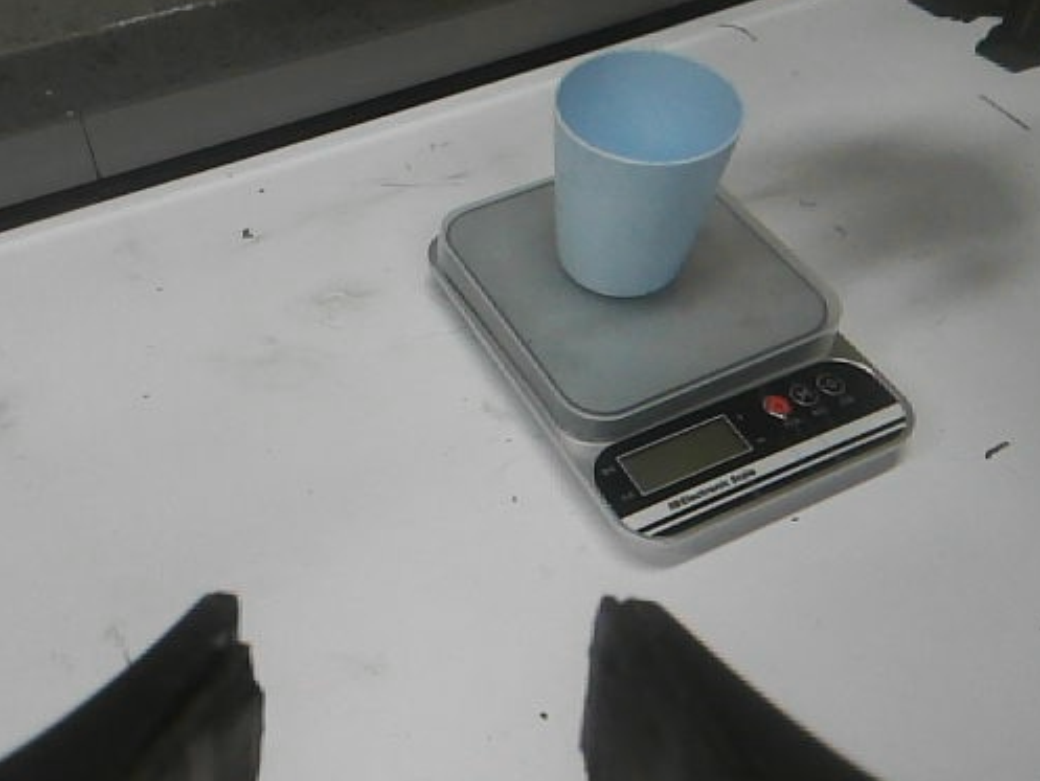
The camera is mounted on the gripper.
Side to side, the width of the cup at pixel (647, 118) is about 6 centimeters.
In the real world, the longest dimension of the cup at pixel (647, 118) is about 10 centimeters.
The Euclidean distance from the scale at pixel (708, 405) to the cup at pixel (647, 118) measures 13 centimeters.
